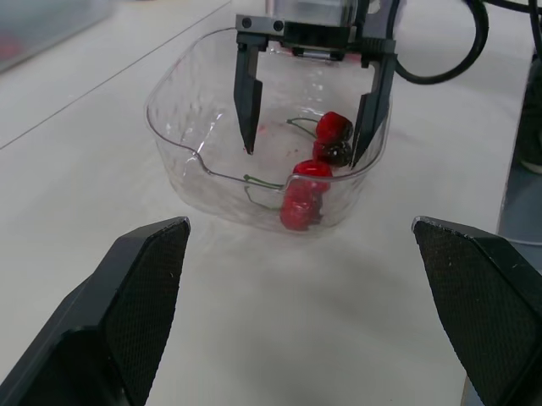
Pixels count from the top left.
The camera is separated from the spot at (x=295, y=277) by 22.2 centimeters.
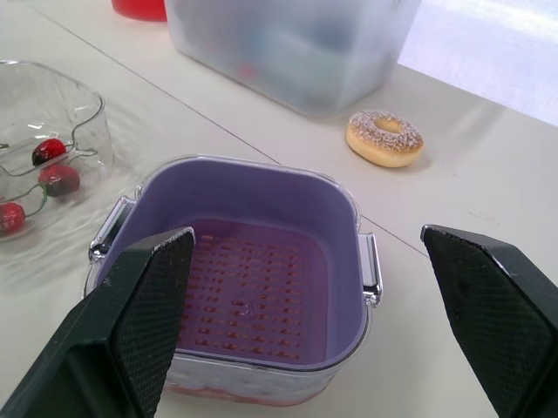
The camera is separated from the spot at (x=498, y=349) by 6.8 centimeters.
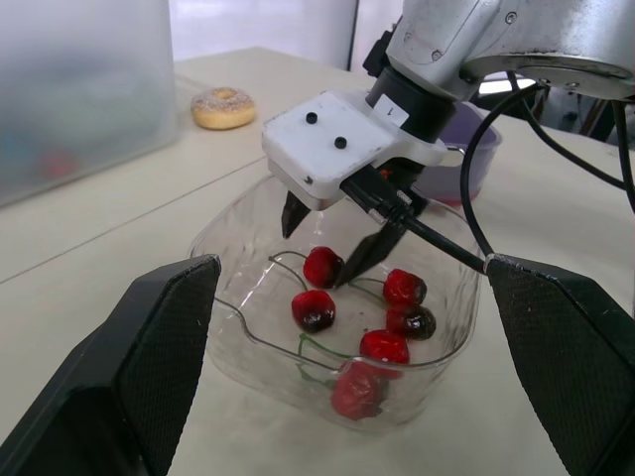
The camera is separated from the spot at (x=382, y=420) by 21.9 centimeters.
